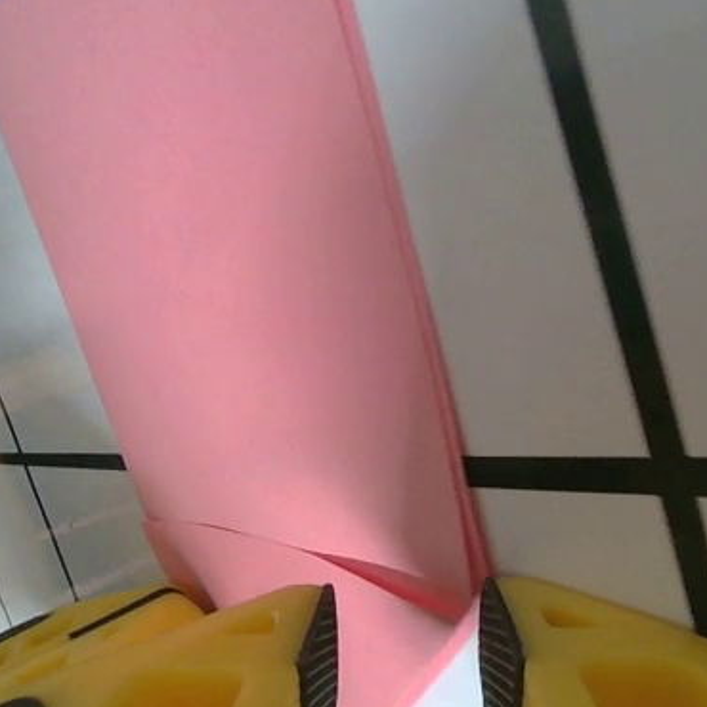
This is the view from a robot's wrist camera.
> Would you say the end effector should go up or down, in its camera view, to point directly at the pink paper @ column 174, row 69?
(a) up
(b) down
a
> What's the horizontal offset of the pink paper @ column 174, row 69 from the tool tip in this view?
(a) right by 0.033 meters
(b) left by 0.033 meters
b
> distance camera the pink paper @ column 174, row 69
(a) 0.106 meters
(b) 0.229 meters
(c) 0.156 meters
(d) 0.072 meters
a
